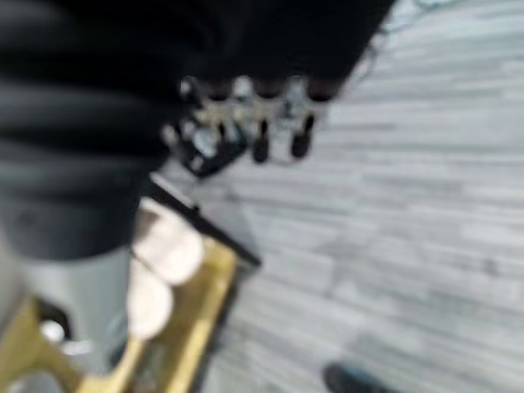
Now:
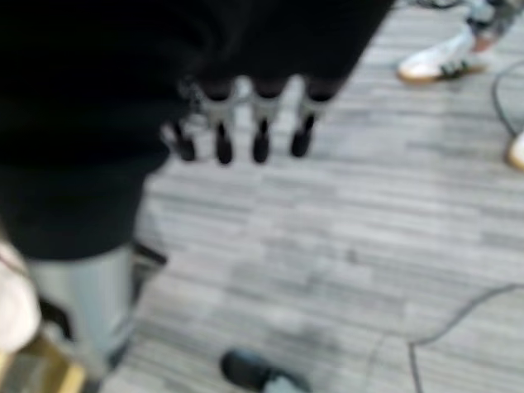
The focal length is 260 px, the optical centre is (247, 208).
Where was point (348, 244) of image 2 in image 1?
[485, 253]
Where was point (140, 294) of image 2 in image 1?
[236, 294]
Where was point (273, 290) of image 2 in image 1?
[383, 302]
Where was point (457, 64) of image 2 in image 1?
out of view
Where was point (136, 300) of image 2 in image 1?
[233, 300]
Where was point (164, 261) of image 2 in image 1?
[258, 263]
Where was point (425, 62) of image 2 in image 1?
out of view
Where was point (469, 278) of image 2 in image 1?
out of view
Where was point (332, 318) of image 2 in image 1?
[465, 341]
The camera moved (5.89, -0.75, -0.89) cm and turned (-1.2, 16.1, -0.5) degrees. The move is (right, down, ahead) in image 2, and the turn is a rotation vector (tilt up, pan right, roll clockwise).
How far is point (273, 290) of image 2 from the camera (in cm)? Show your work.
Same point in image 1: (383, 302)
Lens distortion: small
With the camera's turn undone = (383, 302) rotated by (1.2, -16.1, 0.5) degrees = (299, 288)
Parallax in x = 299 - 273 = 26 px
Pixels from centre = 299 - 247 = 52 px
Depth = (focal length × move right - pixels from centre × move ahead) / parallax = (260 × 5.89 - 52 × (-0.89)) / 26 = (1531.4 - (-46.28)) / 26 = 1577.68 / 26 = 60.7 cm
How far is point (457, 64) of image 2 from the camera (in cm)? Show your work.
Same point in image 1: out of view, so can't triangulate
Estimated depth ≈ 75.0 cm
